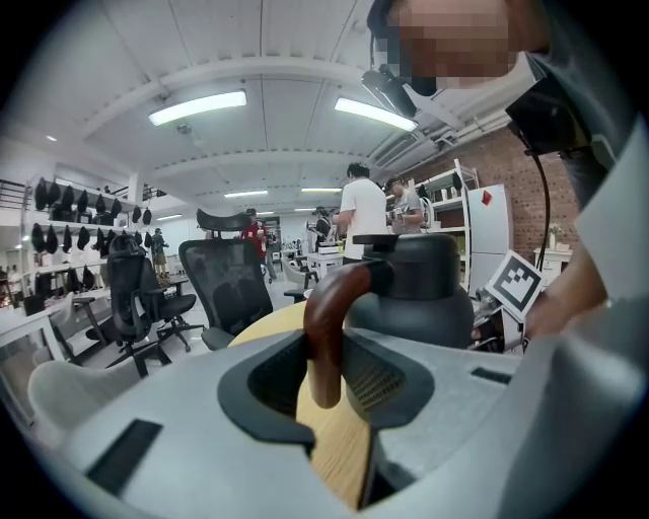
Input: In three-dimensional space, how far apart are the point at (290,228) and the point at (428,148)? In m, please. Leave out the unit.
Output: 4.48
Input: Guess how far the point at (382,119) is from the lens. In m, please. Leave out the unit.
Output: 1.58
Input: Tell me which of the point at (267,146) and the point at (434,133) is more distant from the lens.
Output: point at (267,146)
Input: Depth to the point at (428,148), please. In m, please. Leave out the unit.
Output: 2.28
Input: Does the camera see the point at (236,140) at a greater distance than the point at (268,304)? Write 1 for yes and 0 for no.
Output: 1
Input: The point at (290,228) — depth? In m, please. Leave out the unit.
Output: 5.21
